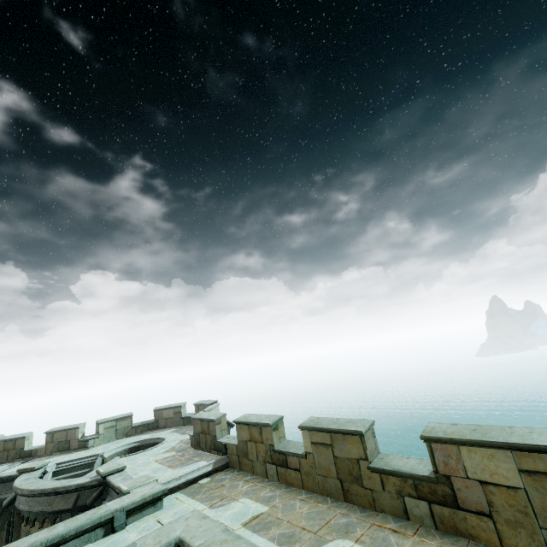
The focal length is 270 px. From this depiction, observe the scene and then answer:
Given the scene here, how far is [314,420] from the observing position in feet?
28.6

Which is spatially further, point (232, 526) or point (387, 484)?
point (232, 526)

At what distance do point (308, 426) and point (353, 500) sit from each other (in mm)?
1998

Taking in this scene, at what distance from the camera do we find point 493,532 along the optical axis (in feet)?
16.6

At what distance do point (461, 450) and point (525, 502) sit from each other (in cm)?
105

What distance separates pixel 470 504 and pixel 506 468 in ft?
3.57

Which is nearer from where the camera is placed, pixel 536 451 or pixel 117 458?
pixel 536 451

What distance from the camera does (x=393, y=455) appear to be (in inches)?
275

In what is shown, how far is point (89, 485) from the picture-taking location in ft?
36.2

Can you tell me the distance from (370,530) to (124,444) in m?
16.5

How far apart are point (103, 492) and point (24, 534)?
412 cm

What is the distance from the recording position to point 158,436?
1798 cm

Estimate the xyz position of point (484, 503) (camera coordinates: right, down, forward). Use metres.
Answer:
(4.00, 4.37, 5.19)

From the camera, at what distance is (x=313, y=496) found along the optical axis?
311 inches

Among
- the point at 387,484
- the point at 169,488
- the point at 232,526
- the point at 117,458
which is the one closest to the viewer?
the point at 387,484

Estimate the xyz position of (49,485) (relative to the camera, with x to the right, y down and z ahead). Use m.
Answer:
(-9.25, 8.79, 11.32)

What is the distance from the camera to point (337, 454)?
7605 mm

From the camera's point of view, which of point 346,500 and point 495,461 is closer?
point 495,461

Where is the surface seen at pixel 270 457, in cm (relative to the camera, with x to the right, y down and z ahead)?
(-10, 642, 954)

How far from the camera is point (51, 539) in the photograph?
6949mm

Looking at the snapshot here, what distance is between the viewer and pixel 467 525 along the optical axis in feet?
17.6

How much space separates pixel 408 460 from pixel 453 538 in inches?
56.0

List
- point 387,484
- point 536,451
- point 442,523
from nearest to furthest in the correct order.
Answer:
point 536,451 → point 442,523 → point 387,484
